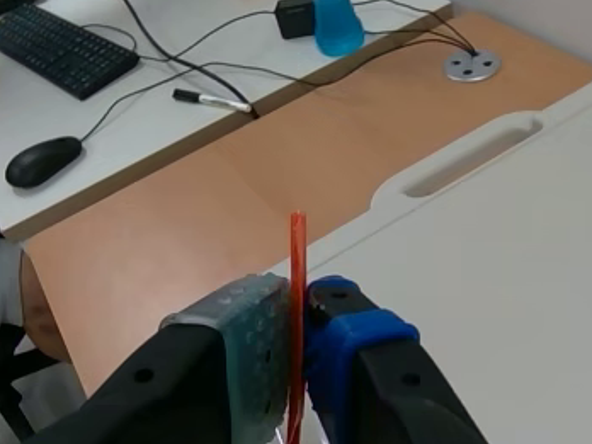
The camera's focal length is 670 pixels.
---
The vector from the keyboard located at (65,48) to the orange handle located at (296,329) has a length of 44.1 inches.
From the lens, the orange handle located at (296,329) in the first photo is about 4.9 inches away.
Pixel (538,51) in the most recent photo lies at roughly 34.0 inches from the camera.
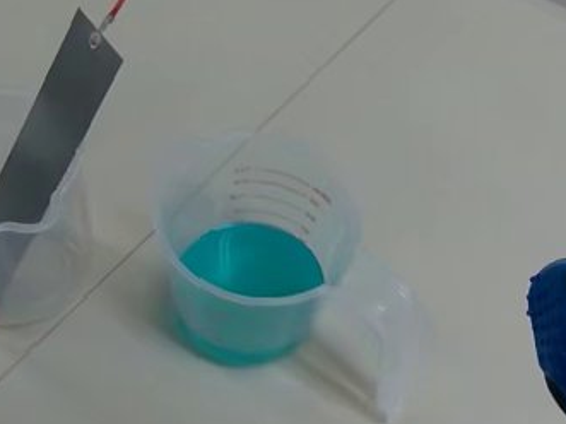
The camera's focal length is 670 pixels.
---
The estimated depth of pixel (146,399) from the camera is 13.1 inches.
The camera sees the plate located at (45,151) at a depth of 12.4 inches.
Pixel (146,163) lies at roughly 16.9 inches from the camera.
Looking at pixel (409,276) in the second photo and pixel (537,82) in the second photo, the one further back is pixel (537,82) in the second photo.
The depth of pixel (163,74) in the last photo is 19.0 inches.
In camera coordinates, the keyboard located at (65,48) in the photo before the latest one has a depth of 44.9 inches.
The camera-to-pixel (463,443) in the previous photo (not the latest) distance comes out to 2.8 inches.
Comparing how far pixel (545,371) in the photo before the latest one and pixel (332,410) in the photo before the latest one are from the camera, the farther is pixel (545,371) in the photo before the latest one.
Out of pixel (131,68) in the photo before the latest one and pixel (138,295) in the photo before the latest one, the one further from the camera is pixel (131,68) in the photo before the latest one.
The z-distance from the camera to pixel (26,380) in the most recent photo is 13.1 inches.
